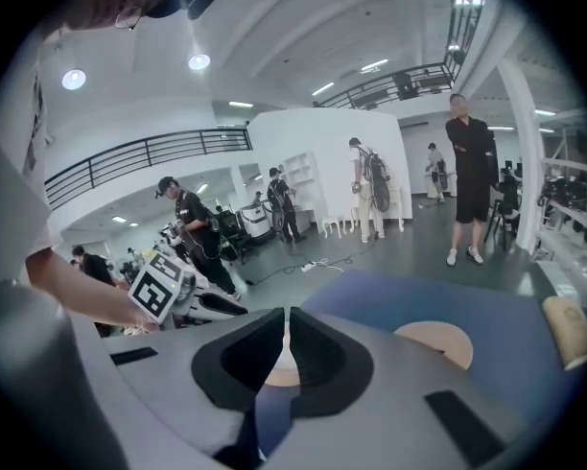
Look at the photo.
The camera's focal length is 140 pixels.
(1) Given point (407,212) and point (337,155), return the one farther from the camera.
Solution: point (337,155)
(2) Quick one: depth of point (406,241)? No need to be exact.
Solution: About 203 cm.
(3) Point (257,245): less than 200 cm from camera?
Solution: no
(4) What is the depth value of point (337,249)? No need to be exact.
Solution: It's 245 cm away.
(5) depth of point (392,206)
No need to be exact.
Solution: Somewhere near 265 cm.
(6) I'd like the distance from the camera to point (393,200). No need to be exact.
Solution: The camera is 231 cm from point (393,200).
